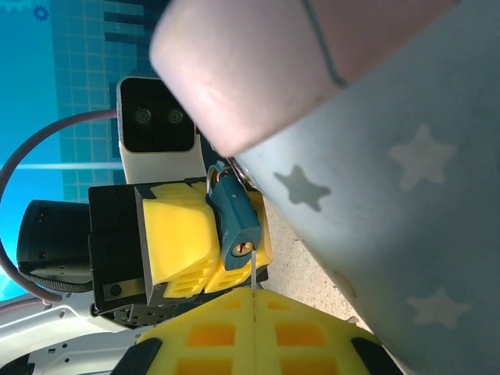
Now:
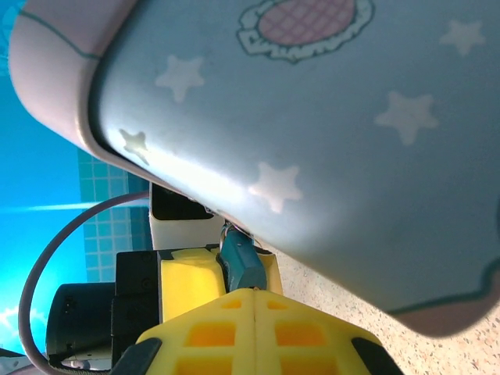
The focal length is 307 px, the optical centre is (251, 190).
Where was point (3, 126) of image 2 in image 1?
out of view
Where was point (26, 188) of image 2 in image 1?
[0, 145]
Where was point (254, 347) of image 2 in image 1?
on the gripper
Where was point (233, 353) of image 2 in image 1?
on the gripper
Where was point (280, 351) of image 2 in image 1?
on the gripper
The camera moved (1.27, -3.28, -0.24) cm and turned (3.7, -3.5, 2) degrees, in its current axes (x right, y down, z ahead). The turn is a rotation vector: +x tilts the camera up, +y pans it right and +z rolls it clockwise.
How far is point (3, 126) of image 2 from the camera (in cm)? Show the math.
In image 1: out of view, so can't triangulate
Depth ≈ 68.5 cm
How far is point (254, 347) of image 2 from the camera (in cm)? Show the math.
In image 1: it moves with the camera, so can't triangulate
Depth ≈ 6.0 cm
